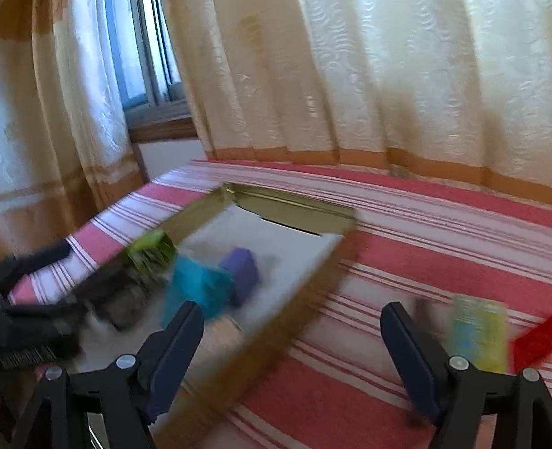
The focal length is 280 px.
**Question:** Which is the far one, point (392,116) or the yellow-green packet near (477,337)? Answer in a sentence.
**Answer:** Ranking point (392,116) and the yellow-green packet near (477,337) by depth, the farther comes out as point (392,116).

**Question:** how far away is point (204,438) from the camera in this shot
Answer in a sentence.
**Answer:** The distance from the camera to point (204,438) is 14.0 cm.

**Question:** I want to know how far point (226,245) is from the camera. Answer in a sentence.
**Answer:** Measured from the camera, point (226,245) is 32.4 cm away.

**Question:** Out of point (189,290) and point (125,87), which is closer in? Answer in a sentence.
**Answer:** Checking point (189,290) against point (125,87), the one with less depth is point (189,290).

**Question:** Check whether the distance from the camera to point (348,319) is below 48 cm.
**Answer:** yes

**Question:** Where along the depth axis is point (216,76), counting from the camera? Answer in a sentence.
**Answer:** From the viewpoint of this photo, point (216,76) is 48.2 cm away.

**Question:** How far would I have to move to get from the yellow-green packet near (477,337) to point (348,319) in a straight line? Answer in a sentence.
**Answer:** distance from the yellow-green packet near (477,337) to point (348,319) is roughly 10.7 cm

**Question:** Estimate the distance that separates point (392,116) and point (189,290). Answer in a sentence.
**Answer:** From point (392,116) to point (189,290) it is 37.9 cm.

